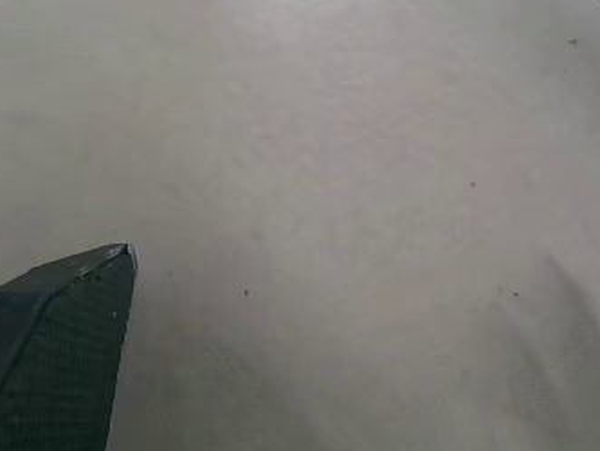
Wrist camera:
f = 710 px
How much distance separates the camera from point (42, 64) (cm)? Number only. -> 13.4
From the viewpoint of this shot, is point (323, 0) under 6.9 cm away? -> no
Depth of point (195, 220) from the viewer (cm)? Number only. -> 11.5
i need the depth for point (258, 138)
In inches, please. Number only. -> 5.1
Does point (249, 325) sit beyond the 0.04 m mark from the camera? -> yes
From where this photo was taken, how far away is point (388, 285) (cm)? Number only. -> 11.1
